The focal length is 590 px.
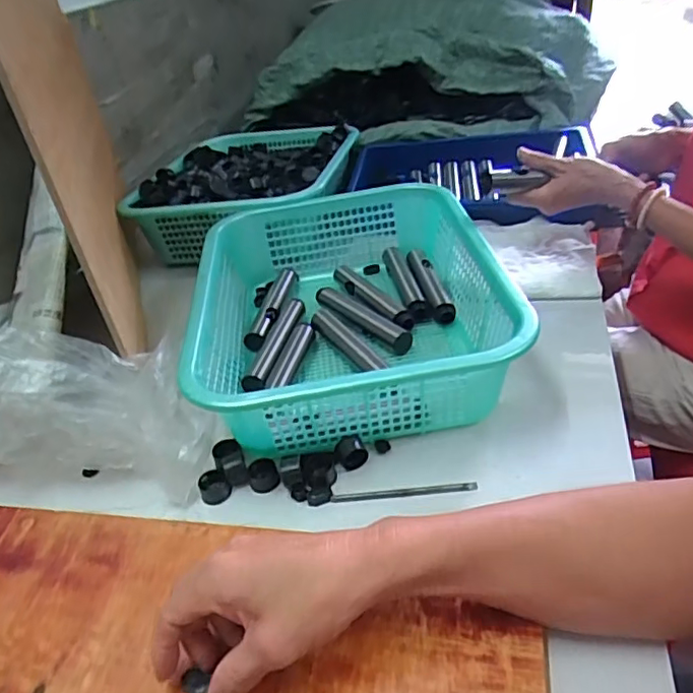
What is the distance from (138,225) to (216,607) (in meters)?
0.598

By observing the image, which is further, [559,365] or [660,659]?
[559,365]

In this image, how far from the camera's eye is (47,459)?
0.514 m

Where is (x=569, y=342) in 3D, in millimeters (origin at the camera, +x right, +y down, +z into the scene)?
(234, -4, 618)

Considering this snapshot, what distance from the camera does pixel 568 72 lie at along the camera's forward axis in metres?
0.910

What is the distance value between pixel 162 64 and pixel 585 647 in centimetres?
100.6

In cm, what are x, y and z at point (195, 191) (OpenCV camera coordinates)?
(-20.2, -20.8, 79.1)

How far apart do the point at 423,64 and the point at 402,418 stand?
26.11 inches

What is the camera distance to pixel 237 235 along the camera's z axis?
722mm

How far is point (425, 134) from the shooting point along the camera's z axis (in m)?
0.920

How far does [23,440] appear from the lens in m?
0.504

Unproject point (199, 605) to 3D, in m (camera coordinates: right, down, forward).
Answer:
(-0.084, 0.149, 0.339)

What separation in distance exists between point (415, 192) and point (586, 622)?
517mm

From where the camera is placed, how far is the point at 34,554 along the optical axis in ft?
1.508

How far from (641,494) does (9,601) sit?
1.452 ft

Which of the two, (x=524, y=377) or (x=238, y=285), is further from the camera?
(x=238, y=285)

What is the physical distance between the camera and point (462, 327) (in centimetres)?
64.1

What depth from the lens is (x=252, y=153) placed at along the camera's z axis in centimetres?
91.1

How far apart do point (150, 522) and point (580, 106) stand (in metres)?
0.844

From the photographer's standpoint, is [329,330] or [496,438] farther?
[329,330]

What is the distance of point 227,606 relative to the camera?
33.2 cm

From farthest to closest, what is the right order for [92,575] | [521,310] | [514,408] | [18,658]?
1. [514,408]
2. [521,310]
3. [92,575]
4. [18,658]

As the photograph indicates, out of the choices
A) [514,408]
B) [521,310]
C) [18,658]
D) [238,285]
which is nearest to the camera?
[18,658]
